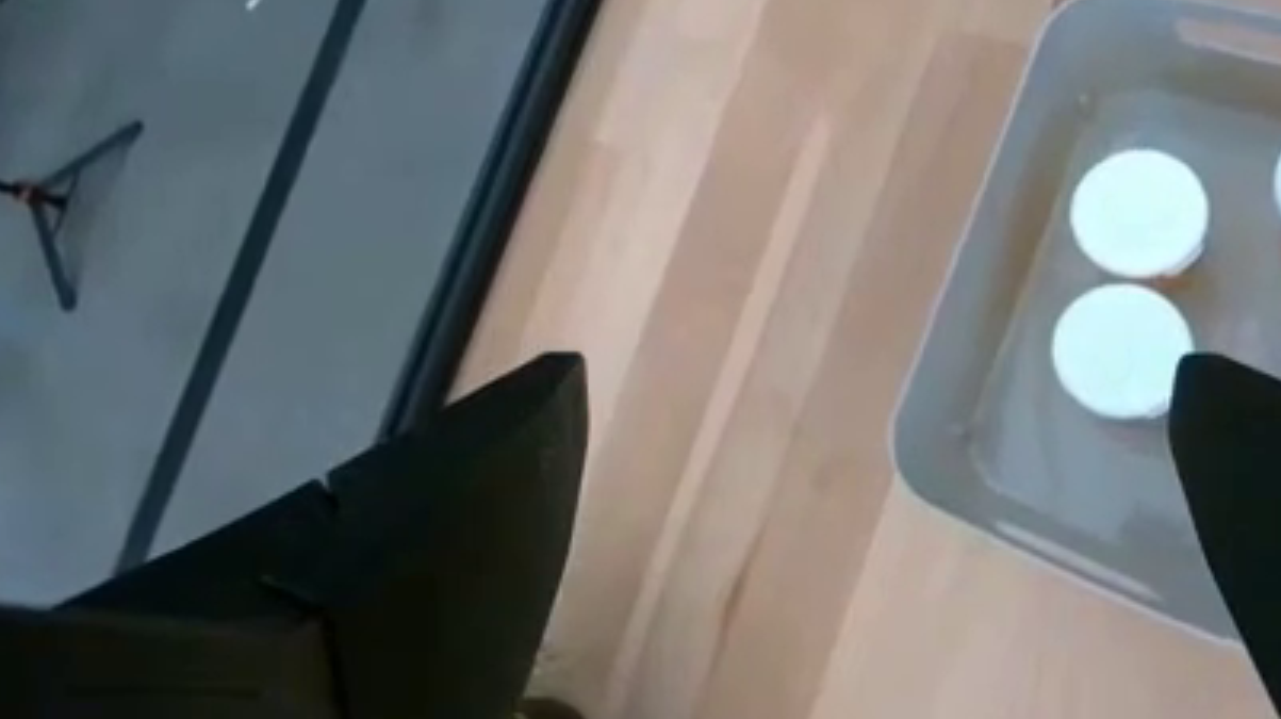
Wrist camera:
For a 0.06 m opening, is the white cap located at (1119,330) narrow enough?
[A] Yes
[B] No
A
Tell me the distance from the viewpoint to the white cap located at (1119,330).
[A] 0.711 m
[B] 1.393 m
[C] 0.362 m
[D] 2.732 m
C
